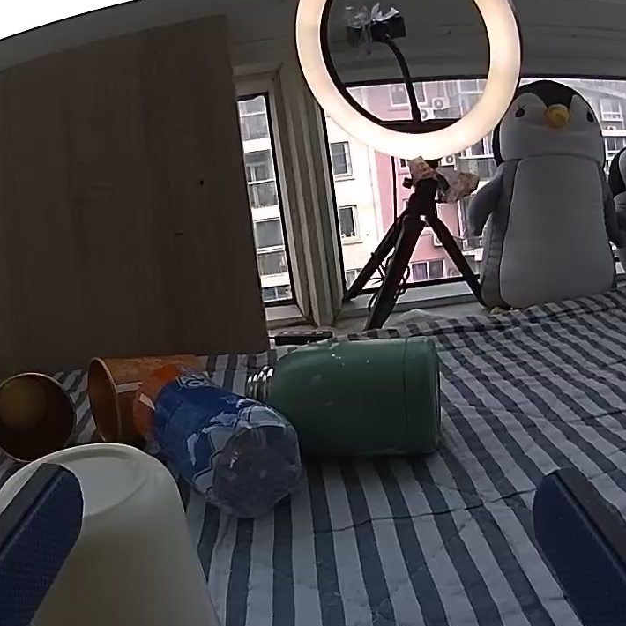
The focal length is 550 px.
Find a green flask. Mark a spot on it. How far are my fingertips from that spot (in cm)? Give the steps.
Where the fingertips would meet: pixel (307, 461), depth ≈ 12.9 cm
Green flask: pixel (368, 395), depth ≈ 32.6 cm
Forward = object depth - fingertip depth = 32.6 - 12.9 = 19.7 cm
Right of the fingertips ≈ 3.9 cm
Down from the fingertips ≈ 1.4 cm
Total distance = √(forward² + right² + down²) = √(19.7² + 3.9² + 1.4²) = 20.1 cm
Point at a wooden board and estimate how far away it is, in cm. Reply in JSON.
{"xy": [60, 208], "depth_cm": 60.5}
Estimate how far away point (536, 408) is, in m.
0.37
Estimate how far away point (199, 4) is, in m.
0.60
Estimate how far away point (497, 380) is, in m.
0.43
